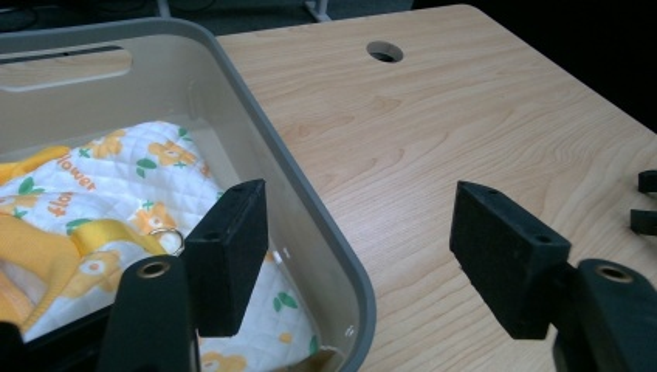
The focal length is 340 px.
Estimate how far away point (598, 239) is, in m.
0.304
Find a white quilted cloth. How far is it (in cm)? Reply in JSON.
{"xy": [134, 179], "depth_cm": 22.0}
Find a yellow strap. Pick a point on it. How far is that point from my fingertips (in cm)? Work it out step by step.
Where the fingertips would meet: at (357, 208), depth ≈ 11.4 cm
Yellow strap: at (101, 231), depth ≈ 17.1 cm
Forward = object depth - fingertip depth = 17.1 - 11.4 = 5.7 cm
Right of the fingertips ≈ -12.6 cm
Down from the fingertips ≈ 1.6 cm
Total distance = sqrt(forward^2 + right^2 + down^2) = sqrt(5.7^2 + (-12.6)^2 + 1.6^2) = 13.9 cm
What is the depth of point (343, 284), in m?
0.164
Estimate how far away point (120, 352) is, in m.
0.048
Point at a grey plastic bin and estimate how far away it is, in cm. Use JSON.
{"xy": [178, 86], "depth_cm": 27.9}
